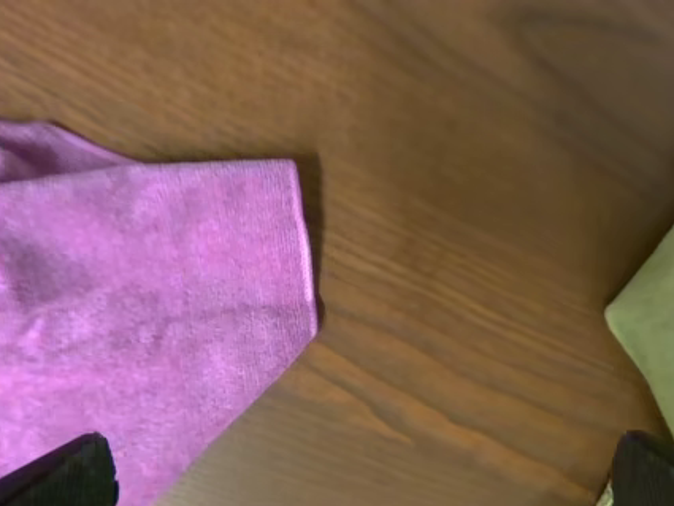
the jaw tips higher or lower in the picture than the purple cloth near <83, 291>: Lower.
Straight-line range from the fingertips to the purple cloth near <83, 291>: 8.1 inches.
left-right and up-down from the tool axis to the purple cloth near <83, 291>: Left by 5.2 inches, down by 1.4 inches.
